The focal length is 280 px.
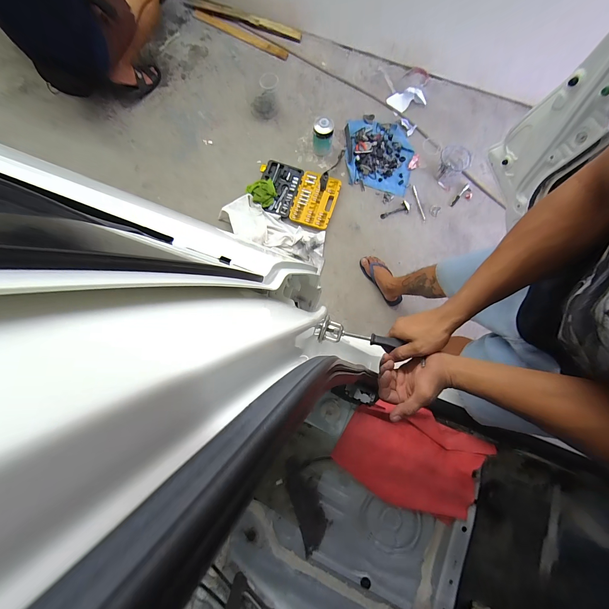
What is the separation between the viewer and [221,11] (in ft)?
5.622

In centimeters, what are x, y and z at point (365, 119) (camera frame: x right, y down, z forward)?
(33.2, -101.5, 150.9)

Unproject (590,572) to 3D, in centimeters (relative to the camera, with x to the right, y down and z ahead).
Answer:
(88.0, 82.6, 84.9)

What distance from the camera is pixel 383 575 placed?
788 mm

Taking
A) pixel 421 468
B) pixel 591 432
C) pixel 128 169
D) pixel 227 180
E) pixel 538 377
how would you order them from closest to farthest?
pixel 591 432 → pixel 538 377 → pixel 421 468 → pixel 227 180 → pixel 128 169

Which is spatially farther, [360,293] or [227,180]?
[227,180]

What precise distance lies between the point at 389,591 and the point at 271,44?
2531mm

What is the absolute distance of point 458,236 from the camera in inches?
54.22

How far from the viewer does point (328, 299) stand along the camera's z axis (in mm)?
1315

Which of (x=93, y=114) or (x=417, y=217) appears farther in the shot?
(x=93, y=114)

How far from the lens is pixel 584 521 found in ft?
2.976

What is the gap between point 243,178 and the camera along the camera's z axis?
1.483 m

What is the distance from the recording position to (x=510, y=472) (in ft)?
3.181

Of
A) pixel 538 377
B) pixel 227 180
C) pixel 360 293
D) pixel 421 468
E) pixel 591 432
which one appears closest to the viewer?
pixel 591 432

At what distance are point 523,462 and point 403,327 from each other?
94.8cm

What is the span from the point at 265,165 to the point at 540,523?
185.8 centimetres

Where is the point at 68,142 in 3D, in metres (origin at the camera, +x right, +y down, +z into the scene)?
(-1.337, -0.917, 1.562)

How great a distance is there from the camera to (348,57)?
1607 millimetres

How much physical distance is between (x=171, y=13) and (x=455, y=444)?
2699mm

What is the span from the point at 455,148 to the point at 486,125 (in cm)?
29.8

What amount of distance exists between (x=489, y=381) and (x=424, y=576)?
0.787 m

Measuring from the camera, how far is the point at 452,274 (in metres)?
0.790

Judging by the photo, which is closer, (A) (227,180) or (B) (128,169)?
(A) (227,180)
